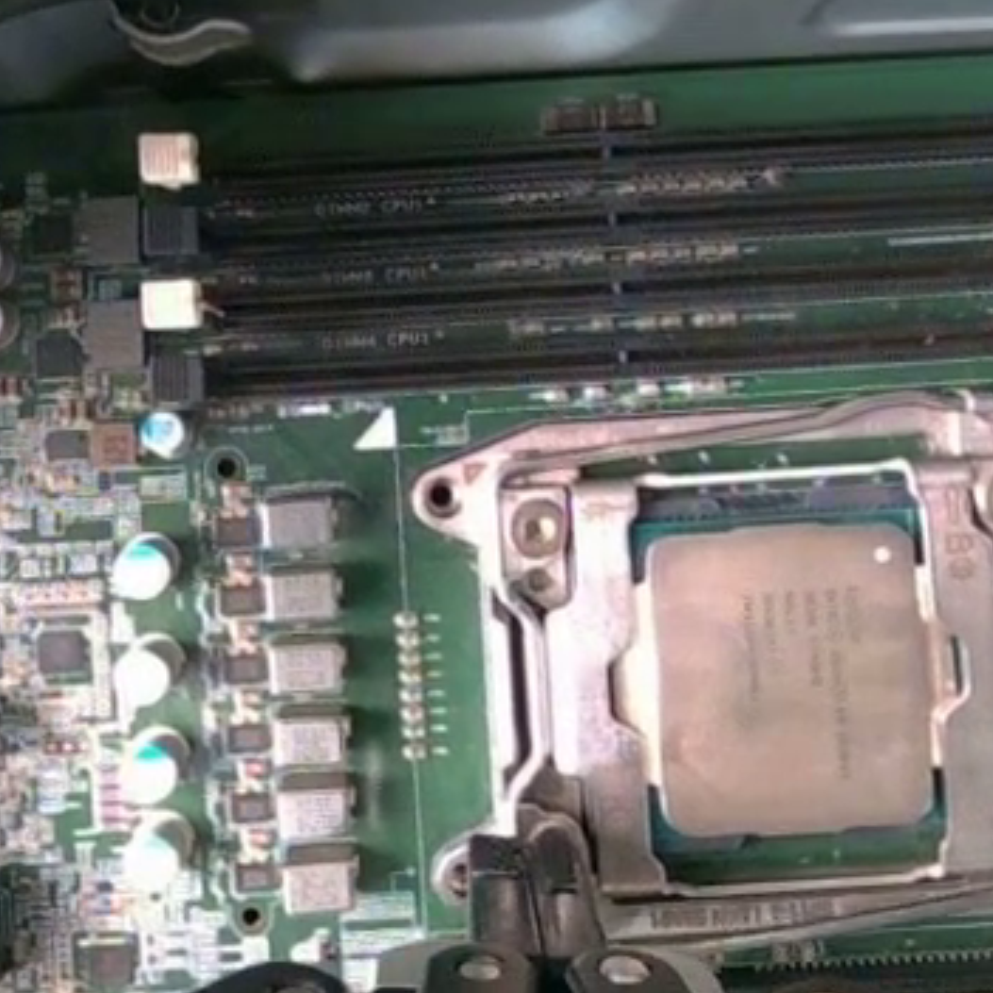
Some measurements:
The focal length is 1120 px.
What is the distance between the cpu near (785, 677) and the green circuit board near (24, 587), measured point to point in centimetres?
11.2 cm
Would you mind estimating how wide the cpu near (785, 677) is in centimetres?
4.5 cm
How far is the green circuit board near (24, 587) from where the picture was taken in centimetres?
16.8 cm
